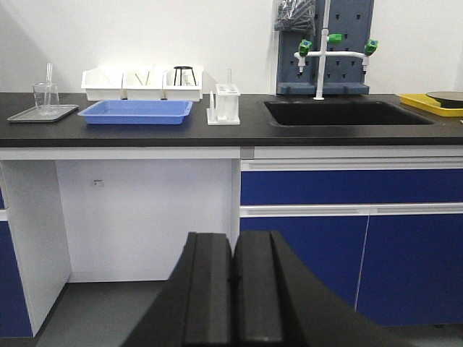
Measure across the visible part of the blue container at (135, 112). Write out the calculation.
Actual size ~ 33.0 cm
Endpoints: (81, 112), (189, 112)
Size in the image = 189 - 81 = 108 px
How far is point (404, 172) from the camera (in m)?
1.048
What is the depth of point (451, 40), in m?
1.657
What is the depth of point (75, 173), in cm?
138.1
